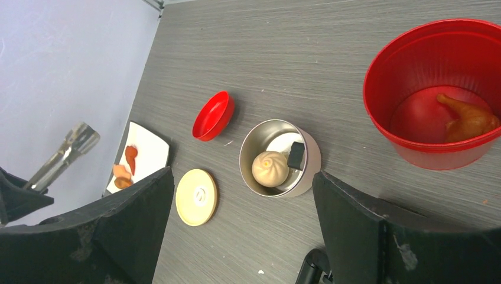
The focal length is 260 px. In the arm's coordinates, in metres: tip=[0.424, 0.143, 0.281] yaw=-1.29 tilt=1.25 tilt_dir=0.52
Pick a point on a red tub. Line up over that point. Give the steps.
Red tub: pixel (442, 58)
Where the gripper would land: (353, 203)
Gap right in the image ≈ 0.123 m
Gap up in the image ≈ 0.127 m
Image right, in the arm's axes = (cos(yaw), sin(yaw)) = (cos(-1.29), sin(-1.29)) = (0.277, -0.961)
Image up, in the arm's axes = (-sin(yaw), cos(yaw)) = (0.961, 0.277)
Move = gap right * image right + gap up * image up = 0.123 * (0.277, -0.961) + 0.127 * (0.961, 0.277) = (0.156, -0.083) m
New position = tip + move = (0.424, 0.143) + (0.156, -0.083) = (0.580, 0.060) m
Distance to move = sqrt(0.156^2 + (-0.083)^2) = 0.177 m
Lined up to begin with (within 0.02 m)? 0.177 >= 0.02, so no
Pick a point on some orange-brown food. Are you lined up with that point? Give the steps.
Orange-brown food: pixel (477, 121)
Where the gripper would land: (353, 203)
Gap right in the image ≈ 0.143 m
Gap up in the image ≈ 0.071 m
Image right, in the arm's axes = (cos(yaw), sin(yaw)) = (cos(-1.29), sin(-1.29)) = (0.277, -0.961)
Image up, in the arm's axes = (-sin(yaw), cos(yaw)) = (0.961, 0.277)
Move = gap right * image right + gap up * image up = 0.143 * (0.277, -0.961) + 0.071 * (0.961, 0.277) = (0.108, -0.118) m
New position = tip + move = (0.424, 0.143) + (0.108, -0.118) = (0.532, 0.025) m
Distance to move = sqrt(0.108^2 + (-0.118)^2) = 0.160 m
Lined up (within 0.02 m)? 0.160 >= 0.02, so no
